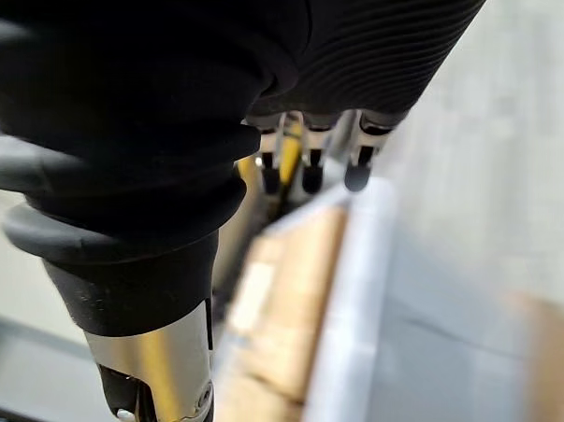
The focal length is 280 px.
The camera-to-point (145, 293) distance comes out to 6.1cm.
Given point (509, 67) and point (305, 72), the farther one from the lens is point (509, 67).
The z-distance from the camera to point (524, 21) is 85.4cm.
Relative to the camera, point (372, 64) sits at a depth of 6.7cm.
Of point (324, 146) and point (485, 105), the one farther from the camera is point (485, 105).
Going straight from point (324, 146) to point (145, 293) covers 12.2cm.
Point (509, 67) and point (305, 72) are 108.5cm apart.
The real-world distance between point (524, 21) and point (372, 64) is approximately 118.7cm.
